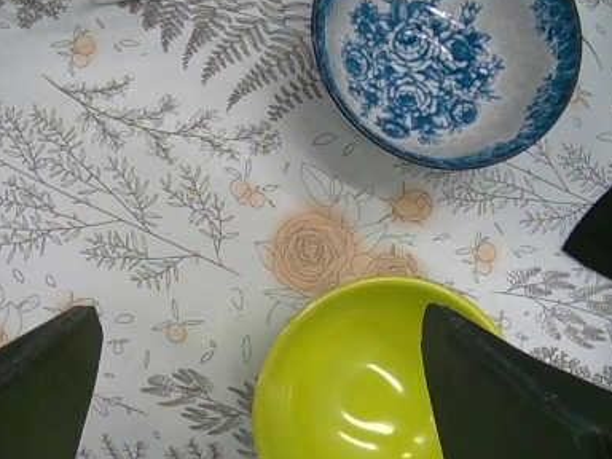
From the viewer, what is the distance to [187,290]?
0.982ft

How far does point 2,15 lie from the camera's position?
0.989 ft

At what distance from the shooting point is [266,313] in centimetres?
30.4

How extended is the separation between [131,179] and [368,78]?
0.414 feet

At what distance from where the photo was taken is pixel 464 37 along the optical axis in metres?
0.318

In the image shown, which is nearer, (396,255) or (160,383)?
(160,383)

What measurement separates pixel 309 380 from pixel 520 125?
147 mm

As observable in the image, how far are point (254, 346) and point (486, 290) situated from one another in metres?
0.120

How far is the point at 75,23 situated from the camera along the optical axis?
30.6cm

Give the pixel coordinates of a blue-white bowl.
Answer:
[447, 34]

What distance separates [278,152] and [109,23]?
4.20 inches

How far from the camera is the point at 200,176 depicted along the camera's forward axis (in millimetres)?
307

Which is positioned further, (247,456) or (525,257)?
(525,257)

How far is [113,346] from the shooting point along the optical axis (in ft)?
0.956

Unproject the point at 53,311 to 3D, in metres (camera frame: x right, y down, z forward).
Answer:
(-0.120, 0.039, 0.289)

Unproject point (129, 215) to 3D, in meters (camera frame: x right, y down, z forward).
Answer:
(-0.086, -0.007, 0.299)

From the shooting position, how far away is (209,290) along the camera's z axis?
0.987 ft

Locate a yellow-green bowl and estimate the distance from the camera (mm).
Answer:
(368, 439), 281 mm

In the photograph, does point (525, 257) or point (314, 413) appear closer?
point (314, 413)
